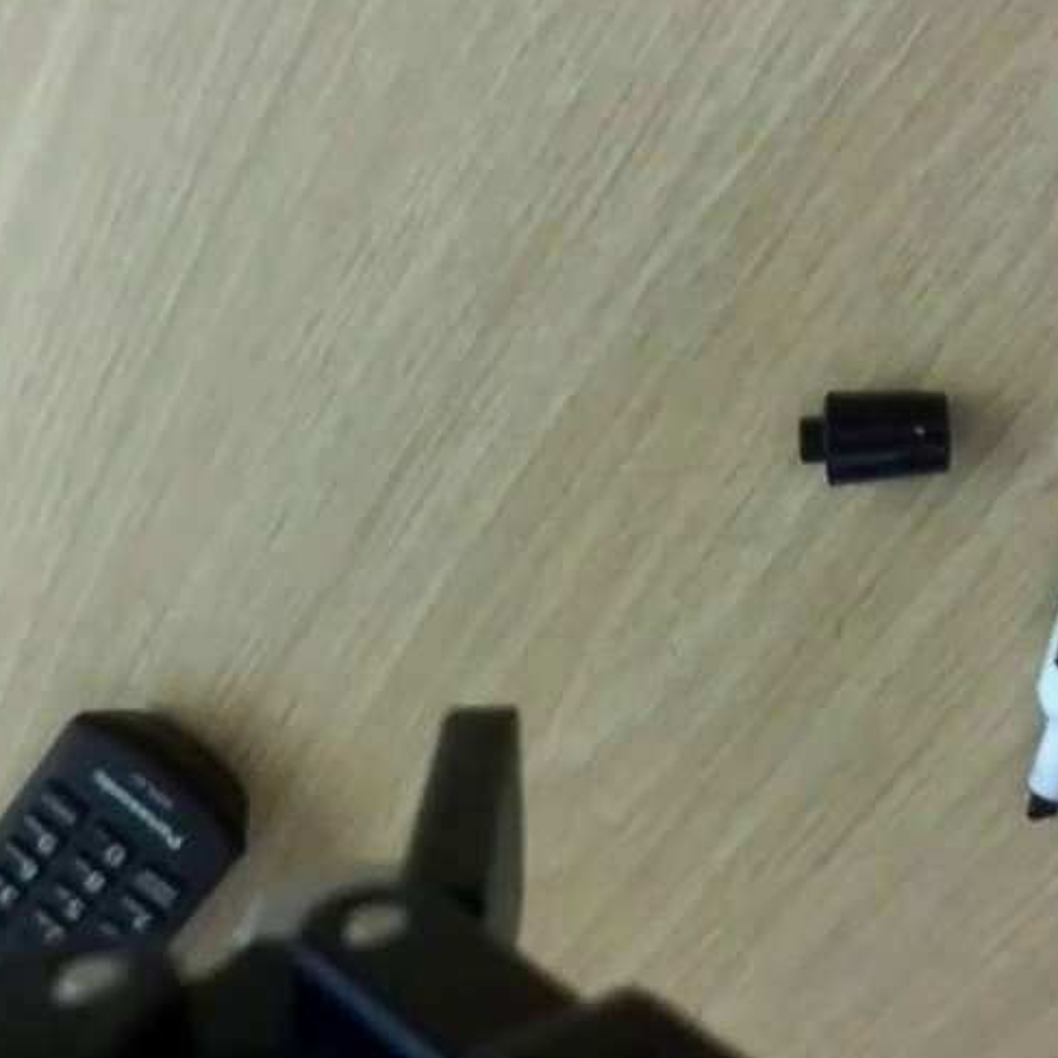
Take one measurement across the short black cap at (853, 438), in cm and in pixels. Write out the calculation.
Real size ≈ 2.9 cm
Edge pixels: (798, 438), (950, 438)
Size in pixels = 950 − 798 = 152 px
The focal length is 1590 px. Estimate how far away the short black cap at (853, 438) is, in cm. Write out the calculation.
Distance = focal length × real size ÷ size in pixels = 1590 × 2.9 ÷ 152 = 30.3 cm
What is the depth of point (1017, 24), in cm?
28.2
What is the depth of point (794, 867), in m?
0.362
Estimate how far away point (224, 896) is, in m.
0.408
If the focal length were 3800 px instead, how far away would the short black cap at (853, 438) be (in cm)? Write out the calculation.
Distance = focal length × real size ÷ size in pixels = 3800 × 2.9 ÷ 152 = 72.5 cm
